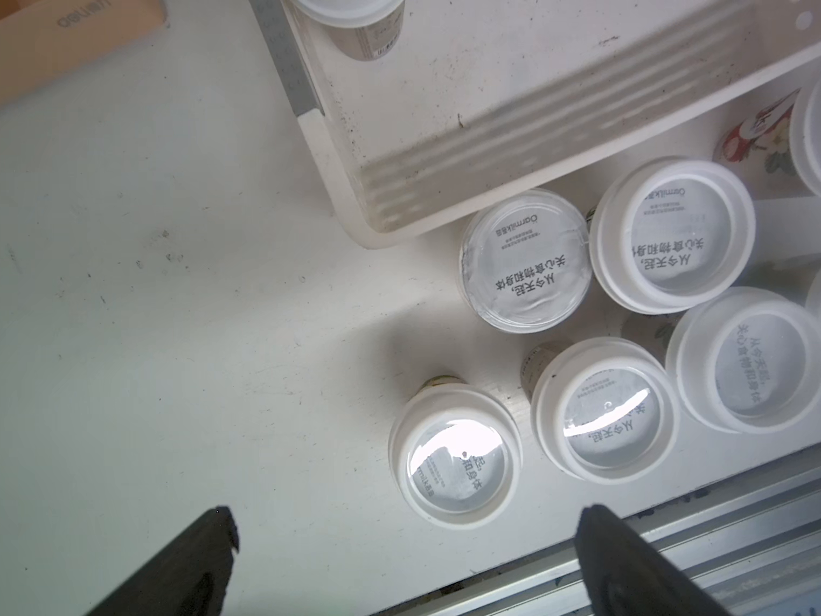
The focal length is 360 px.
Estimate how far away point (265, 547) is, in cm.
27.5
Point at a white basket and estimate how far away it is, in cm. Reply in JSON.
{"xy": [513, 90], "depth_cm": 23.2}
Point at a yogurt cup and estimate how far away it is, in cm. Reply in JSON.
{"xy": [455, 443], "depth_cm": 18.3}
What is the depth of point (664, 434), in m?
0.18
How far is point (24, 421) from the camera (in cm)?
26.4
